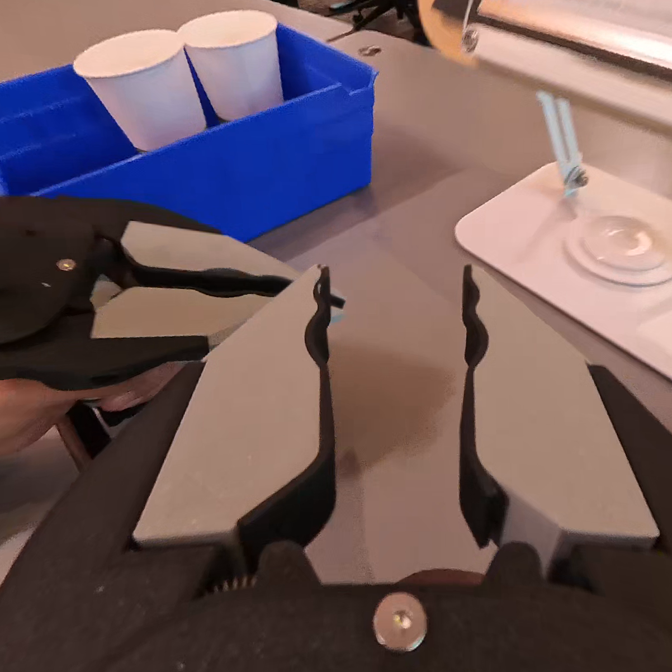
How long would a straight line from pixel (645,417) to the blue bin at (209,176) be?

32.0 cm or so.

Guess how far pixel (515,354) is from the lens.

Roughly 9.1 cm from the viewpoint.

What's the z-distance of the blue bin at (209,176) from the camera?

It's about 33.0 cm away.

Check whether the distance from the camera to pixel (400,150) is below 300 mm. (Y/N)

N

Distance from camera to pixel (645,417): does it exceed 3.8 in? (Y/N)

N

